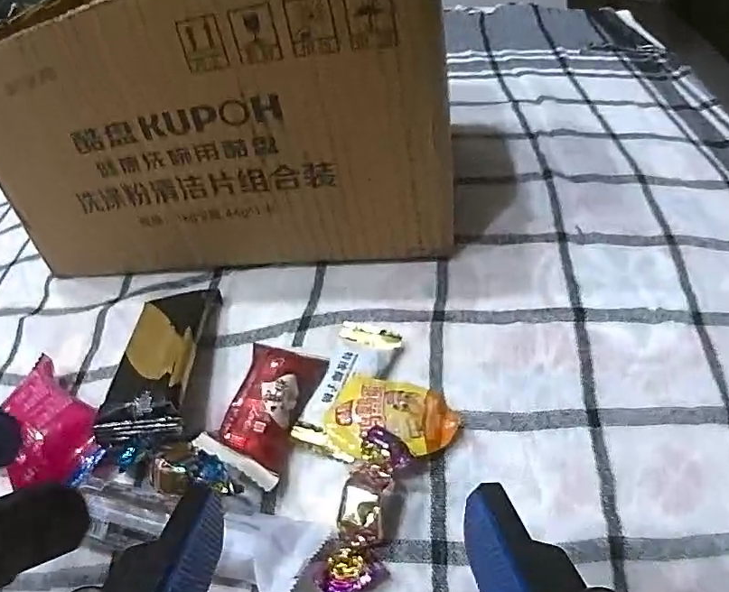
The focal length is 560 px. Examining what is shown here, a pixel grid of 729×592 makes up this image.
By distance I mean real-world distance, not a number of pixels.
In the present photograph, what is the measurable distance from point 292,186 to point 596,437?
6.39 inches

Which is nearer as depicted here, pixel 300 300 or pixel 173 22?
pixel 173 22

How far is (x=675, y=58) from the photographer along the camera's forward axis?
0.41 meters

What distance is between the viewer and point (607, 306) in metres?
0.23

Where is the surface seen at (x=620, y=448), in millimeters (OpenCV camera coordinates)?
(95, 54, 185)

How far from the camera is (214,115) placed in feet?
0.71

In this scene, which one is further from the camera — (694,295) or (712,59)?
(712,59)

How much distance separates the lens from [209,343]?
251 mm

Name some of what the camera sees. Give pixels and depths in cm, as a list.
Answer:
- cardboard box [238,102]: 21.1 cm
- checked desk [652,356]: 21.0 cm

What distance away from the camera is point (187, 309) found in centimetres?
24.8

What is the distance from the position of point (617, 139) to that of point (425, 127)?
18.7cm

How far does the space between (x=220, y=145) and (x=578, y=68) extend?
0.33m

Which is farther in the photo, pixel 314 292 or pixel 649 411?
pixel 314 292

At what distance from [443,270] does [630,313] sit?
0.294ft

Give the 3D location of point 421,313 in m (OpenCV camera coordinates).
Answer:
(0.025, 0.008, 0.246)

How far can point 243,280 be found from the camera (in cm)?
27.9

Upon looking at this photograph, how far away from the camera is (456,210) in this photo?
0.29 metres

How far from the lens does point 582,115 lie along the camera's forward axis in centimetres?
35.6
